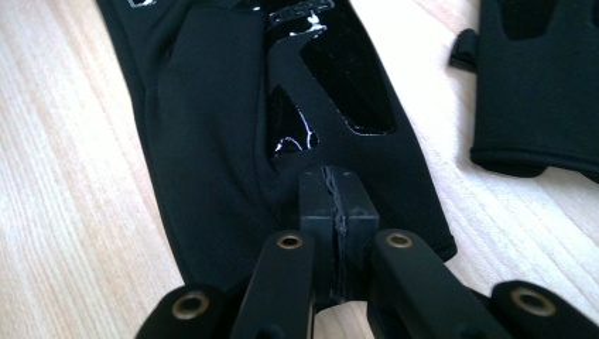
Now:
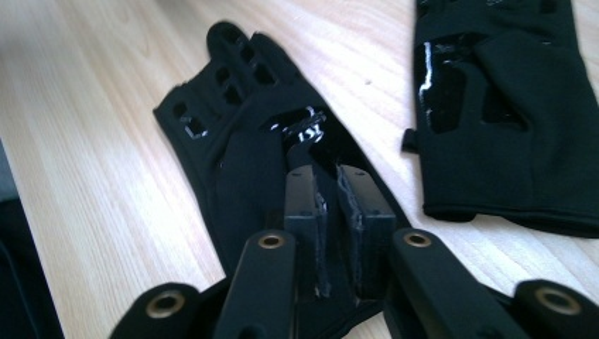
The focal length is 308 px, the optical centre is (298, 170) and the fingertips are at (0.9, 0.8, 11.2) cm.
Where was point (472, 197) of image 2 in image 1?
[551, 142]
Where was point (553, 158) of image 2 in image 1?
out of view
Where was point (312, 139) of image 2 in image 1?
[310, 33]
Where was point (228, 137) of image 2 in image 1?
[184, 13]
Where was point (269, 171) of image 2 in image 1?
[238, 73]
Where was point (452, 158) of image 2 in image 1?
[530, 81]
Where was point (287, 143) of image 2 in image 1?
[271, 35]
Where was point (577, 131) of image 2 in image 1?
out of view
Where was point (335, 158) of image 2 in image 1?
[339, 68]
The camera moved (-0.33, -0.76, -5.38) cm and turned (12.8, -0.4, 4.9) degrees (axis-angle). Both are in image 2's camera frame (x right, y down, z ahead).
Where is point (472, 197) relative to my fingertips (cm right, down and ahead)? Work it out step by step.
In image 1: (551, 142)
Lens distortion: small
Without the rotation = (551, 142) rotated by (-12.8, 0.4, -4.9) degrees = (553, 189)
Disparity in x = 553 - 472 = 81 px
Pixels from centre = 553 - 298 = 255 px
Depth = (focal length * move right - pixels from centre * move ahead) / disparity = (308 * (-0.33) - 255 * (-5.38)) / 81 = (-101.64 - (-1371.9)) / 81 = 1270.26 / 81 = 15.7 cm
Right of the camera = (x - centre x) * depth / focal length = (472 - 298) * 15.7 / 308 = 8.9 cm
Down from the camera = (y - centre y) * depth / focal length = (197 - 170) * 15.7 / 308 = 1.4 cm
Offset = (right, down, depth) - fingertips = (8.9, 1.4, 15.7) - (0.9, 0.8, 11.2) = (8.0, 0.6, 4.5) cm
Between the fingers? no
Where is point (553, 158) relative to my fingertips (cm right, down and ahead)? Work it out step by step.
In image 1: out of view, so can't triangulate
Depth by eye ~ 15.7 cm
Right of the camera ~ 13.2 cm
Down from the camera ~ -0.6 cm
Offset = (right, down, depth) - fingertips = (13.2, -0.6, 15.7) - (0.9, 0.8, 11.2) = (12.3, -1.4, 4.5) cm
Between the fingers? no
